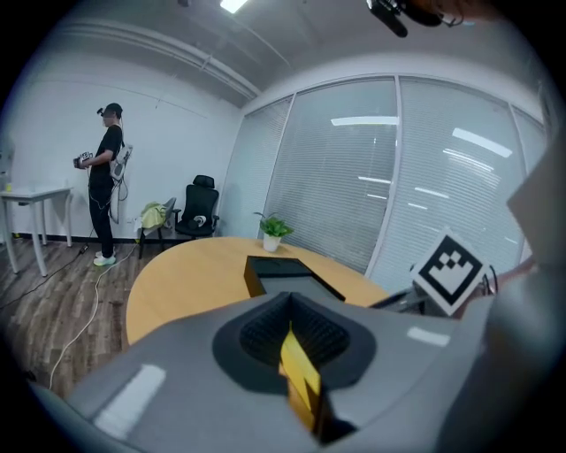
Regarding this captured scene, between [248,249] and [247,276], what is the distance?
0.31m

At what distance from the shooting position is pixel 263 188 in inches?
54.78

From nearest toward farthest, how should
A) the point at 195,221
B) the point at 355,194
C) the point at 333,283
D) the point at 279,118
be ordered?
the point at 333,283 < the point at 355,194 < the point at 279,118 < the point at 195,221

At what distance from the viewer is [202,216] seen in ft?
5.93

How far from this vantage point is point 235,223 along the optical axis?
5.578 feet

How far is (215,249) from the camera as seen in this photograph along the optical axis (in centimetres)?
57.4

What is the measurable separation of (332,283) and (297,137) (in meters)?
1.27

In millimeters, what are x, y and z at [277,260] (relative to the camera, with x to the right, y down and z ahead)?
(-25, 117, 438)

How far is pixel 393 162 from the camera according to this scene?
2.213ft

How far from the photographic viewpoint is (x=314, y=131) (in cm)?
104.8

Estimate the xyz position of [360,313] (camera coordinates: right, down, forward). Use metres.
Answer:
(0.046, 0.054, 0.067)

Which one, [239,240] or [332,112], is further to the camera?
[332,112]

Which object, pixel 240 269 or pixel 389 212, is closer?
pixel 240 269

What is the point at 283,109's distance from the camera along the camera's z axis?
1301 mm

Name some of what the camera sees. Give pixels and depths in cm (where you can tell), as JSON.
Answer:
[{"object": "person", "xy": [108, 176]}, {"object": "office chair", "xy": [201, 208], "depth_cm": 183.5}]

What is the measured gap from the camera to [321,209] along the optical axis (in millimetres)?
993

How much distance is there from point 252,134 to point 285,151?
0.81 metres

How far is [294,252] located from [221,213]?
159.3 cm
